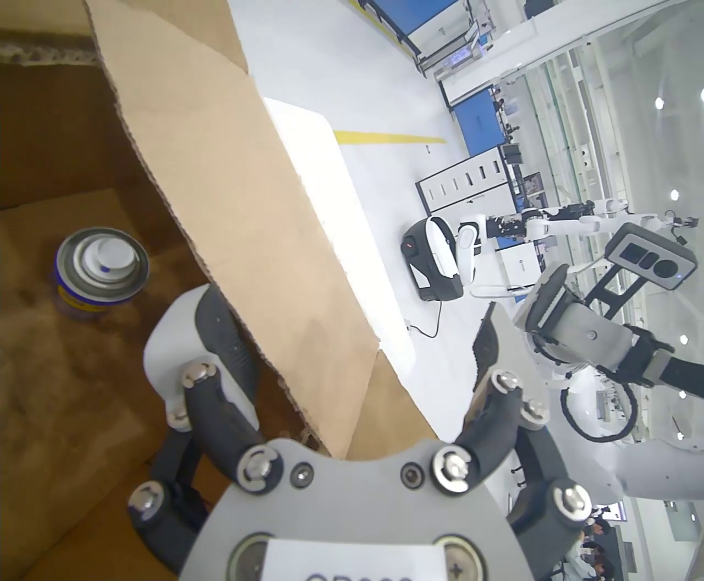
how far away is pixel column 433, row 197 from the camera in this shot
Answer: Seen from the camera, pixel column 433, row 197 lies at a depth of 276.8 cm.
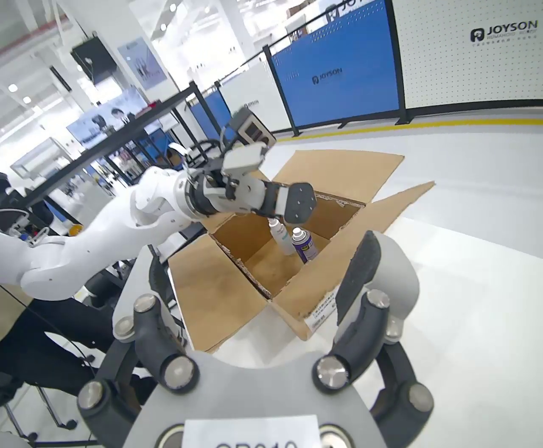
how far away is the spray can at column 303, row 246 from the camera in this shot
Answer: Seen from the camera, the spray can at column 303, row 246 lies at a depth of 45.8 cm.
